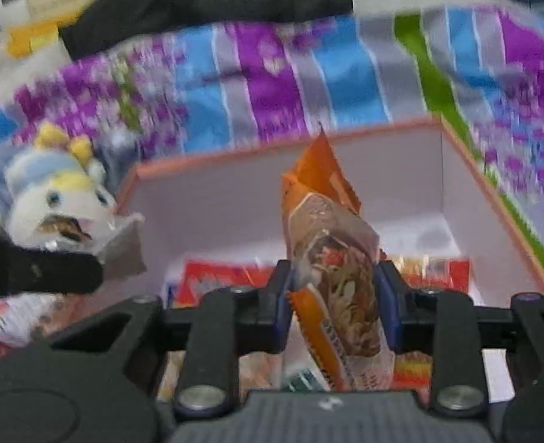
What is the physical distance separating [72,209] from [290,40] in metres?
0.430

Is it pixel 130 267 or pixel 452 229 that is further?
pixel 452 229

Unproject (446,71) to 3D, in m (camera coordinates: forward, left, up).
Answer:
(0.598, -0.261, 0.223)

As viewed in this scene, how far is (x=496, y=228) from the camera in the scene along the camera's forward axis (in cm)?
28.6

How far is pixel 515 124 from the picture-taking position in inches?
20.77

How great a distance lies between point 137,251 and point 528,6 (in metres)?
1.755

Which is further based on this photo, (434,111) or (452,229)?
(434,111)

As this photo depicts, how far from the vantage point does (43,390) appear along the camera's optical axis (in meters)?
0.059

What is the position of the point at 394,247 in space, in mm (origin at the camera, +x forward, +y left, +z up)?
(432, -122, -27)

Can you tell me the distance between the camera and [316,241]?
13.1 centimetres

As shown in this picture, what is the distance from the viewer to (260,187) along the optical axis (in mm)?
436

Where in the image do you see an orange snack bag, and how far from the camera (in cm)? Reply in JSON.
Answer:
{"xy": [332, 267], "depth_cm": 12.6}

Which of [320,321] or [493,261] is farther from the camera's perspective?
[493,261]

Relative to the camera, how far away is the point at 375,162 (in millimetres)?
415

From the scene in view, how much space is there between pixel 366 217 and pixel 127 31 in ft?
2.261

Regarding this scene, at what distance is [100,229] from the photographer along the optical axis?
210mm

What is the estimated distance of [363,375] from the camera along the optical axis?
130 mm

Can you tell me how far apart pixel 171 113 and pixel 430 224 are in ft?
1.340
